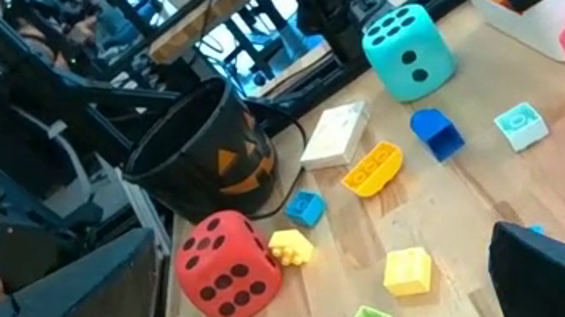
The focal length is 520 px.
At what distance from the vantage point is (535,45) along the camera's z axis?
52.2 cm

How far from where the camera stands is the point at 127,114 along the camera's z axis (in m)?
0.758

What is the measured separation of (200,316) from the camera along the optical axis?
57.7 cm

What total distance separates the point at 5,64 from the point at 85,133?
13.2cm

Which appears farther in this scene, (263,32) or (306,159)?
(263,32)

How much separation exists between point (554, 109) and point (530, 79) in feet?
0.196

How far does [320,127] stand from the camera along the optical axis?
66.9cm

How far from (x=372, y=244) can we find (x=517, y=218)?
0.135 metres

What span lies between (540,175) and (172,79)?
1655 mm

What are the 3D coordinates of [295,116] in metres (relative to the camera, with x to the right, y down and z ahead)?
(0.019, -0.061, 0.759)

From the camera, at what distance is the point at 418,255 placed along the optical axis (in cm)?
42.3

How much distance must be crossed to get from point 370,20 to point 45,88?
1.481 ft

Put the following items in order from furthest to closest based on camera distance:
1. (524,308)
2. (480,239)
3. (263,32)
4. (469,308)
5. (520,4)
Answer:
1. (263,32)
2. (520,4)
3. (480,239)
4. (469,308)
5. (524,308)

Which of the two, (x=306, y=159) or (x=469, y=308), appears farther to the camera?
(x=306, y=159)

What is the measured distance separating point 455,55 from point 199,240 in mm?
372

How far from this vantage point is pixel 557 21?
1.534 ft

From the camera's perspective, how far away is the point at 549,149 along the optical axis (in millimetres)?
440

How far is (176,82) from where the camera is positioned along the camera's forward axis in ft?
6.382

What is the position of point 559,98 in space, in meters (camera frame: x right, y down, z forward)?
(0.254, -0.055, 0.474)

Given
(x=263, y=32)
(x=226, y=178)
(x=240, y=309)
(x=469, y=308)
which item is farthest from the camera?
(x=263, y=32)

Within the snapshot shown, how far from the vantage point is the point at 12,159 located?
12.083ft

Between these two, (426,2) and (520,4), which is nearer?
(520,4)

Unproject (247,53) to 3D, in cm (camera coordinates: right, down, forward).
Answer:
(-22.3, -66.7, 334.2)
